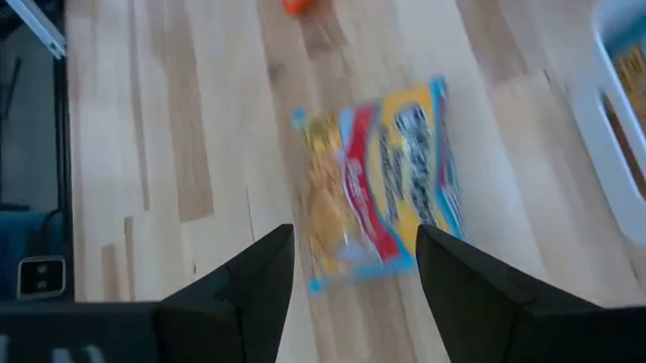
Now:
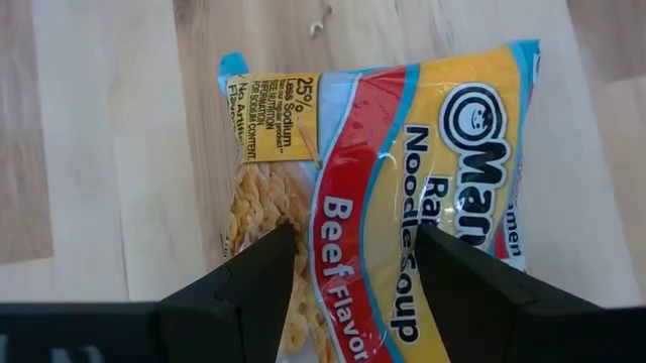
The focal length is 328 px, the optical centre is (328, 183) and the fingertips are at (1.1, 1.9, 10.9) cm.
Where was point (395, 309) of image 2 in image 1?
[387, 210]
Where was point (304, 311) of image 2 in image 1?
[348, 215]
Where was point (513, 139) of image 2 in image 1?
[431, 124]
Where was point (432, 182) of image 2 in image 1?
[395, 151]
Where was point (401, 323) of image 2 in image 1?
[390, 215]
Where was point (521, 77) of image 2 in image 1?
[433, 97]
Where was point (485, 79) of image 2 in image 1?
[414, 100]
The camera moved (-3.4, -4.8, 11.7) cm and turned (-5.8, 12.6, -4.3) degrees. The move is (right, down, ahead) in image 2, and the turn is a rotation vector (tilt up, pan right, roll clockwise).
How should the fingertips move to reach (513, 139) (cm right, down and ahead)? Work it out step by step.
In image 1: (431, 124)
Lens distortion: small
Without the rotation = (431, 124) rotated by (5.8, -12.6, 4.3) degrees = (362, 97)
Disparity in x = 362 − 513 = -151 px
Pixels from centre = 362 − 328 = 34 px
Depth = (focal length × move right − pixels from centre × move ahead) ÷ disparity = (328 × (-3.4) − 34 × 11.7) ÷ (-151) = (-1115.2 − 397.8) ÷ (-151) = -1513 ÷ (-151) = 10.0 cm
Right of the camera = (x − centre x) × depth ÷ focal length = (513 − 328) × 10.0 ÷ 328 = 5.6 cm
Down from the camera = (y − centre y) × depth ÷ focal length = (139 − 183) × 10.0 ÷ 328 = -1.3 cm
From the fingertips = (right, down, depth) − fingertips = (5.6, -1.3, 10.0) − (1.1, 1.9, 10.9) = (4.5, -3.2, -0.9) cm
If I closed now, would that point be between the fingertips? no
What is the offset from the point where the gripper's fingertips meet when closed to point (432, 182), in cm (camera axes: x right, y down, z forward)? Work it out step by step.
In image 1: (395, 151)
Lens distortion: small
Without the rotation = (395, 151) rotated by (5.8, -12.6, 4.3) degrees = (326, 120)
Disparity in x = 326 − 432 = -106 px
Pixels from centre = 326 − 328 = -2 px
Depth = (focal length × move right − pixels from centre × move ahead) ÷ disparity = (328 × (-3.4) − (-2) × 11.7) ÷ (-106) = (-1115.2 − (-23.4)) ÷ (-106) = -1091.8 ÷ (-106) = 10.3 cm
Right of the camera = (x − centre x) × depth ÷ focal length = (432 − 328) × 10.3 ÷ 328 = 3.3 cm
Down from the camera = (y − centre y) × depth ÷ focal length = (182 − 183) × 10.3 ÷ 328 = 0.0 cm
From the fingertips = (right, down, depth) − fingertips = (3.3, 0.0, 10.3) − (1.1, 1.9, 10.9) = (2.2, -1.9, -0.6) cm
If I closed now, would that point be between the fingertips? no
